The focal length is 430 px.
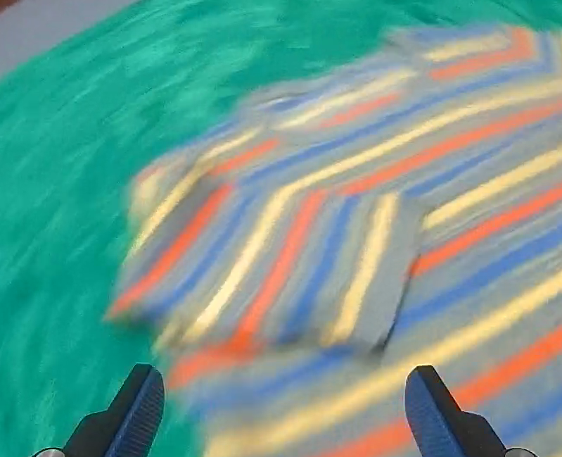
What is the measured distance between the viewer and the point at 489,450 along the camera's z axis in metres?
0.072

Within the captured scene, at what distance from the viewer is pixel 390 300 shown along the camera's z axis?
0.228 m

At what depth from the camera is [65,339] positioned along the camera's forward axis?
0.286 meters

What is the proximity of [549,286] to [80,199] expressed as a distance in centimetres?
39.7

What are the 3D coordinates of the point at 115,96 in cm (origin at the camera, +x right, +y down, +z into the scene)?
(-22.1, -18.0, 53.5)

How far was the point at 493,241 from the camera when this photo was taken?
0.229 metres

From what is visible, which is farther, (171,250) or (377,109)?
(377,109)

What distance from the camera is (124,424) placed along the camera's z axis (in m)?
0.081

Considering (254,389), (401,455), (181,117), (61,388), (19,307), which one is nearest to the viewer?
(401,455)

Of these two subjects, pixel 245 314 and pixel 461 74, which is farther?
pixel 461 74

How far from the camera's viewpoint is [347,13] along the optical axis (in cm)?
48.3

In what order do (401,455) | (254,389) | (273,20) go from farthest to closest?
(273,20)
(254,389)
(401,455)

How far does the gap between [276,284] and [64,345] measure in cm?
16.7

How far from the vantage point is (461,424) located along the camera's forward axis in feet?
0.265

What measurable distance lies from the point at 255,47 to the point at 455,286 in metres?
0.387

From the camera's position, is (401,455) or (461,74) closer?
(401,455)

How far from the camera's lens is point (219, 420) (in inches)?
8.29

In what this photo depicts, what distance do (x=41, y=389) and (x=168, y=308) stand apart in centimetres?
12.2

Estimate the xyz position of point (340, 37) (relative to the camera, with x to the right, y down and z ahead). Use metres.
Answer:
(0.065, -0.211, 0.443)

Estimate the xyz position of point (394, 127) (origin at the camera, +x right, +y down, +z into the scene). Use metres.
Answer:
(0.087, -0.078, 0.319)

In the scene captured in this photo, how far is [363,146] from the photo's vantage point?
315 mm

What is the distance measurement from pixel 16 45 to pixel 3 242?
1.068m

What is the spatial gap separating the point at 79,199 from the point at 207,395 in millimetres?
263
